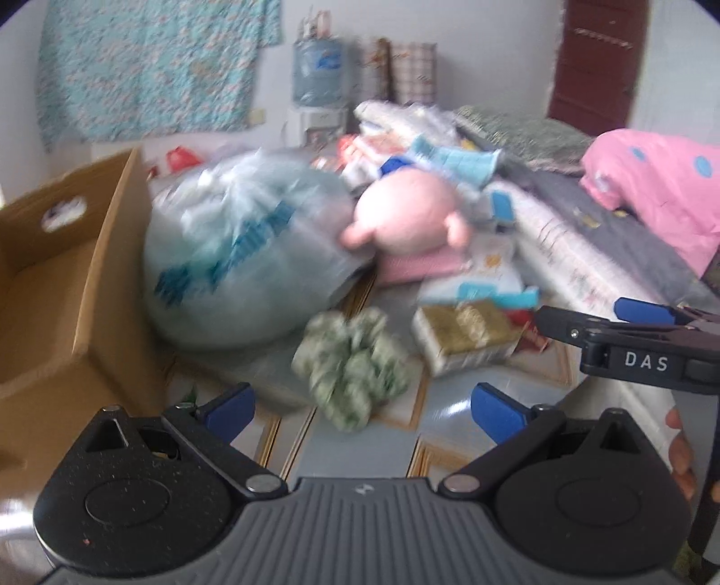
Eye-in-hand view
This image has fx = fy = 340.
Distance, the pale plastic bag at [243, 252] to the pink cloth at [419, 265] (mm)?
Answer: ~154 millimetres
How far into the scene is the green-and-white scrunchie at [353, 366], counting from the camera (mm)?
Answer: ~214 millimetres
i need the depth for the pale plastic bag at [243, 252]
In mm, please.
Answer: ~220 millimetres
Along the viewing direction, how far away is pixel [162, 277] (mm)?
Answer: ~213 millimetres
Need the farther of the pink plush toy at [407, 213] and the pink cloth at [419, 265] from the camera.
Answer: the pink cloth
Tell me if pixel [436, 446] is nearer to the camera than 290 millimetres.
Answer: yes
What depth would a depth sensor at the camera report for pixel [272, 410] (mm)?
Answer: ~216 millimetres
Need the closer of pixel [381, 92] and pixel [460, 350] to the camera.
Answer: pixel [460, 350]
